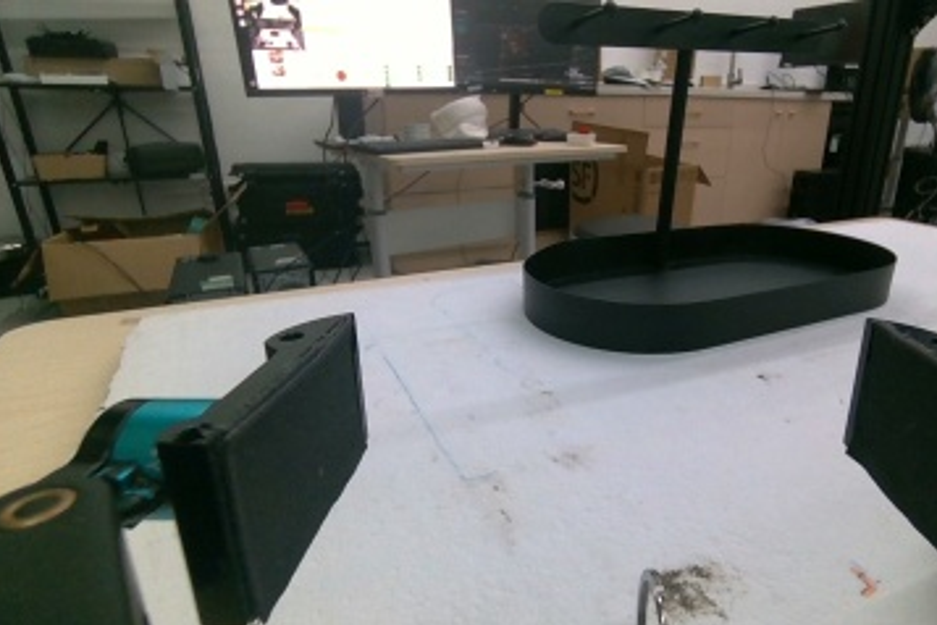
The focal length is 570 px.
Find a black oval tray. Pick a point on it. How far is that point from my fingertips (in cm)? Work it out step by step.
Where the fingertips would meet: at (597, 352), depth ≈ 11.4 cm
Black oval tray: at (702, 321), depth ≈ 32.3 cm
Forward = object depth − fingertip depth = 32.3 − 11.4 = 20.9 cm
Right of the fingertips ≈ 7.7 cm
Down from the fingertips ≈ -0.4 cm
Straight-line distance = √(forward² + right² + down²) = √(20.9² + 7.7² + (-0.4)²) = 22.3 cm
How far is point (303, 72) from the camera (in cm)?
150.3
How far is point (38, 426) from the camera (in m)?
0.277
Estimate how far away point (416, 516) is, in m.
0.197
